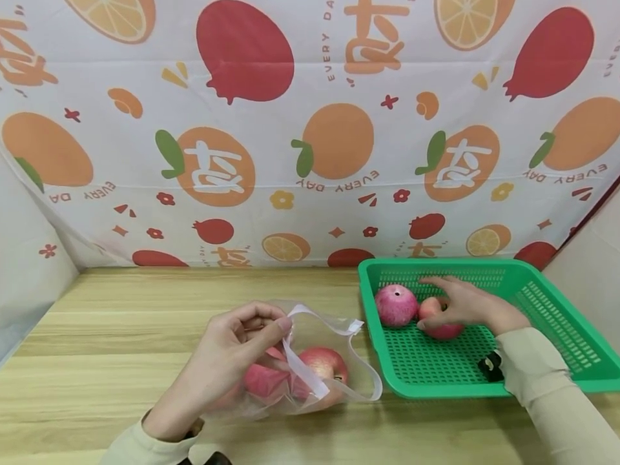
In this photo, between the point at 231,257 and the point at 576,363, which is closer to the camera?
the point at 576,363

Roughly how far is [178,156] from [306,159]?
0.195 metres

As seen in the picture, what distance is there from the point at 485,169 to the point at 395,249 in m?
0.246

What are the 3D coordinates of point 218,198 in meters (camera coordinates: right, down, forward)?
(-0.158, -0.065, 0.526)

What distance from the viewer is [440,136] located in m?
0.469

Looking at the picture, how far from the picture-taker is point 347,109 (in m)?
0.424

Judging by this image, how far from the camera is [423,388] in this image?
0.426 metres

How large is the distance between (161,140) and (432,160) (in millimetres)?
424

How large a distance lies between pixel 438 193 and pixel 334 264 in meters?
0.275

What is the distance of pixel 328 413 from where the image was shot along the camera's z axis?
44.0 centimetres

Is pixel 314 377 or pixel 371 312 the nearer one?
pixel 314 377

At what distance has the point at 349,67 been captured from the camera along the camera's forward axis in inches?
15.14

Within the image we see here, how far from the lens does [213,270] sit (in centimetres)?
66.8

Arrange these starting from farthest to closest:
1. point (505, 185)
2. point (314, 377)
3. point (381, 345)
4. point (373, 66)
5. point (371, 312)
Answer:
1. point (505, 185)
2. point (371, 312)
3. point (381, 345)
4. point (373, 66)
5. point (314, 377)

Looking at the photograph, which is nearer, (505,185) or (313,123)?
(313,123)

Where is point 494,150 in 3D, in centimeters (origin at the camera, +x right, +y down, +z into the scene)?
(31.3, -15.3, 50.9)

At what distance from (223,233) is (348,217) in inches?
9.56

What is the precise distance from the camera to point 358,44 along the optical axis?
36.7 cm

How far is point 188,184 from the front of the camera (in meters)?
0.501

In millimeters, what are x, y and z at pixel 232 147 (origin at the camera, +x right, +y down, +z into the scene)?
(-117, -143, 463)

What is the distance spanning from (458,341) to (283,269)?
38.2cm

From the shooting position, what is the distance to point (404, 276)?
1.906 feet

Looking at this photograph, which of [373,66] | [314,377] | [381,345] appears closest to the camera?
[314,377]
